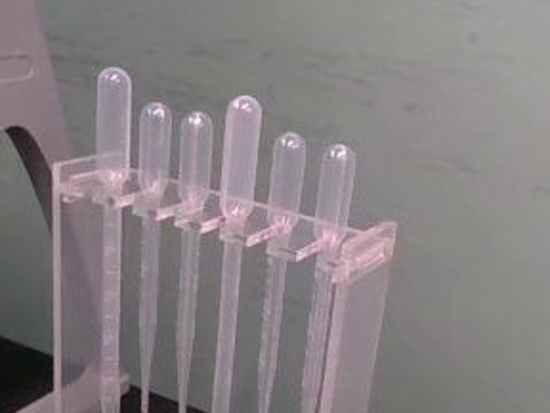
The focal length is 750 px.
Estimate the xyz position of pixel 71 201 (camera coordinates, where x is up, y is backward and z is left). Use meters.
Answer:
(0.002, -0.355, 0.092)

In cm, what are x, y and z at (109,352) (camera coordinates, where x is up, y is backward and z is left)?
(-7.6, -39.1, 8.4)

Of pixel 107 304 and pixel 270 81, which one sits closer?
pixel 107 304

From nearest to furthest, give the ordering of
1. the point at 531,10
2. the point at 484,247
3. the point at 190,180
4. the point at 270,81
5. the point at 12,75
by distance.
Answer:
the point at 190,180 → the point at 12,75 → the point at 531,10 → the point at 484,247 → the point at 270,81

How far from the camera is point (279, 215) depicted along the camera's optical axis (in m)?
0.325

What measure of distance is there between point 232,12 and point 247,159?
0.455 metres

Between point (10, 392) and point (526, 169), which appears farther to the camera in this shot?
point (526, 169)

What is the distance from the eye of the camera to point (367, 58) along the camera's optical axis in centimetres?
69.4

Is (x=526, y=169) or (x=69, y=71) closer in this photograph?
(x=526, y=169)

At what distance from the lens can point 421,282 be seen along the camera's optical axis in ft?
2.353

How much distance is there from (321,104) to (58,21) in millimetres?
316

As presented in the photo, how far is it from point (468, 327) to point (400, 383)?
100 millimetres

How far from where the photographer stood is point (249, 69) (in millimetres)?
752

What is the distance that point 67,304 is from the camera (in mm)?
373

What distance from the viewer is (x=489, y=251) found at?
67.8 cm

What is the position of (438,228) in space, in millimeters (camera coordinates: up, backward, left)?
(-21, -696, -154)

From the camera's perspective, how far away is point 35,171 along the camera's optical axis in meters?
0.420

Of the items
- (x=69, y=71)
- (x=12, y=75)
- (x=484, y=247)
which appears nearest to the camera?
(x=12, y=75)

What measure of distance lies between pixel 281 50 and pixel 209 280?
0.262 m

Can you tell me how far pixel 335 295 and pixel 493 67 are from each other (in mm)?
411

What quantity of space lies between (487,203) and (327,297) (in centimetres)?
39.3

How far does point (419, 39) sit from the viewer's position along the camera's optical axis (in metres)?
0.667

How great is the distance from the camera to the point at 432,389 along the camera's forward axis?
0.739m
